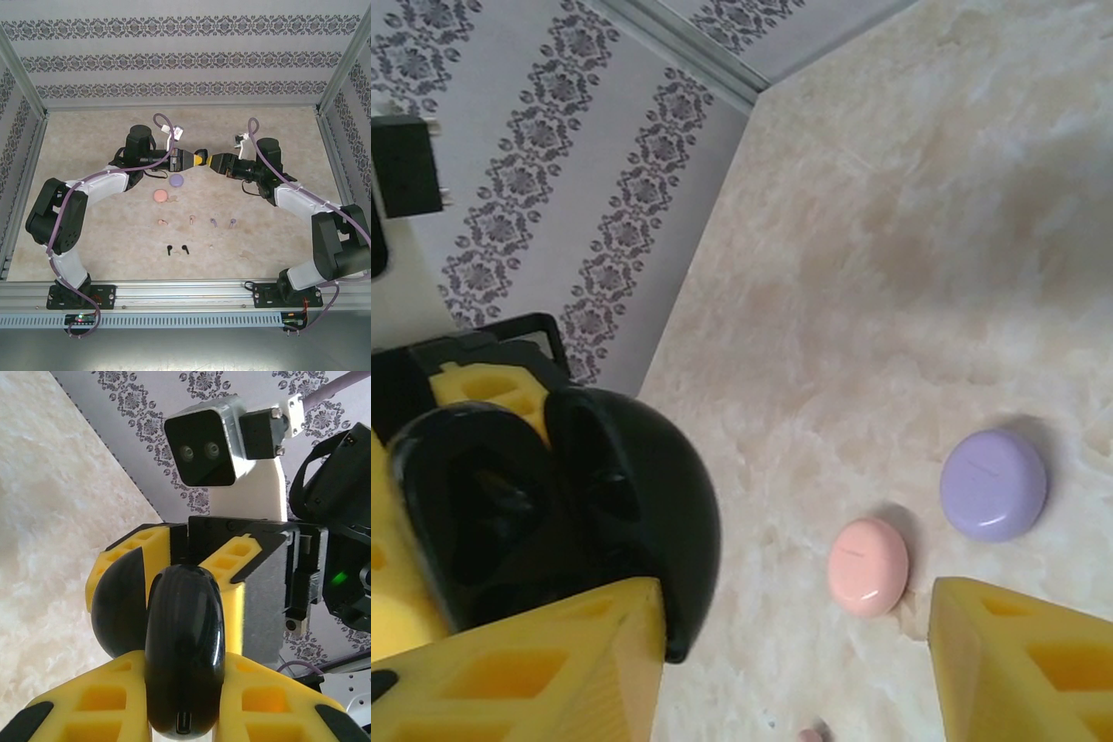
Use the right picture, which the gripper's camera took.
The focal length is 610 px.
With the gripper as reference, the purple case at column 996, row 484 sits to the right.
